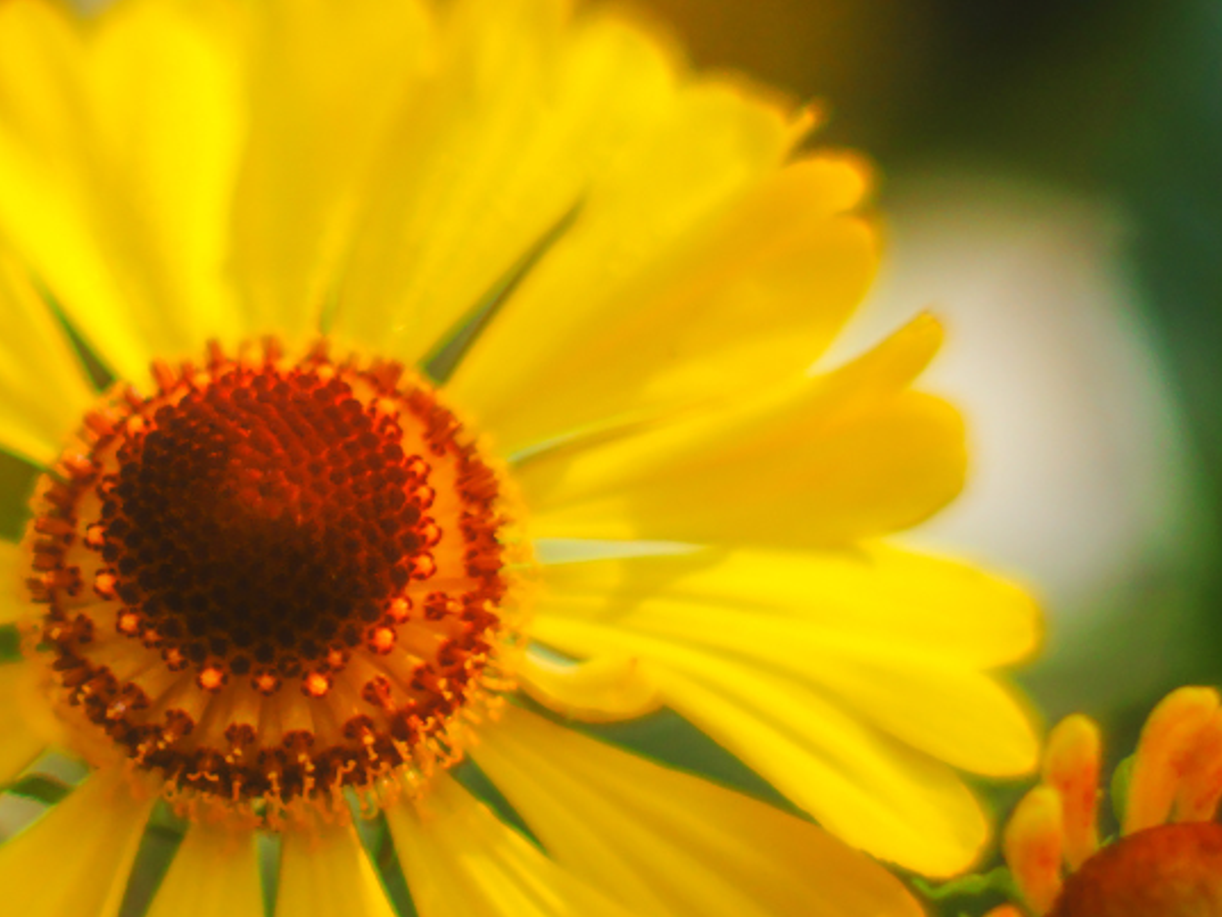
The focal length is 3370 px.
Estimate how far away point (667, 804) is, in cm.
11.2
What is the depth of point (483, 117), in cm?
11.9
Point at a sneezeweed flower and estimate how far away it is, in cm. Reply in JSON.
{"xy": [287, 658], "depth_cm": 11.3}
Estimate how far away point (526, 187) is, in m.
0.118
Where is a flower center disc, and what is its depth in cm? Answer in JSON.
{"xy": [271, 579], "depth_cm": 11.3}
